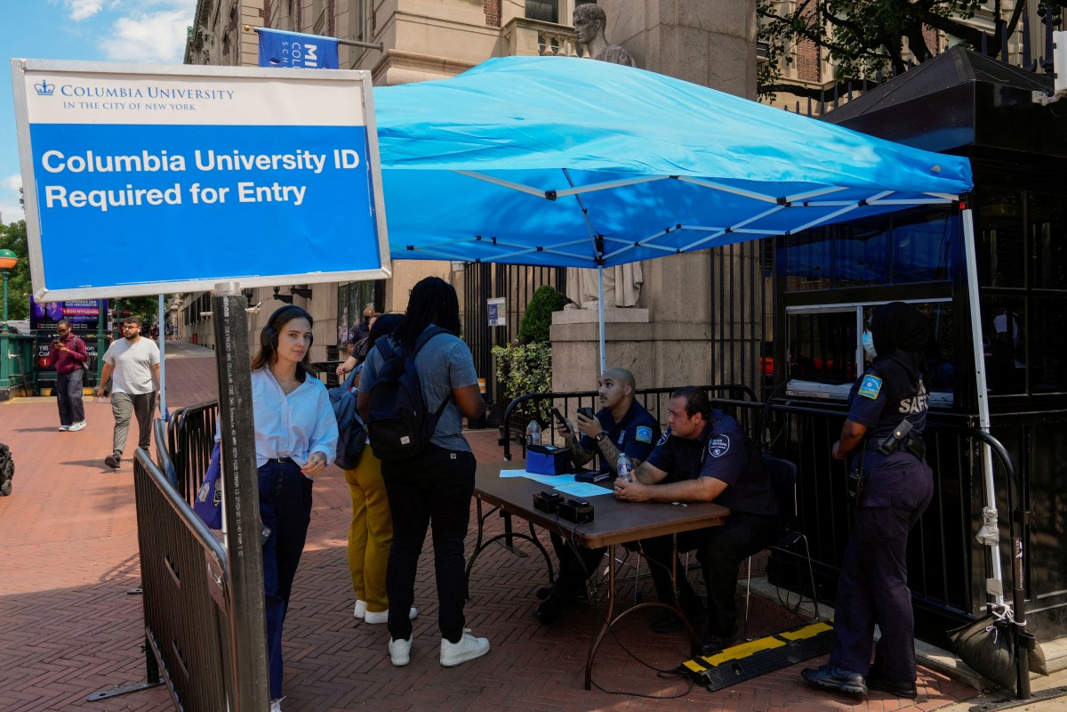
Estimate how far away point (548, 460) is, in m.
5.223
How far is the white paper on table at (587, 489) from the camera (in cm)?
470.9
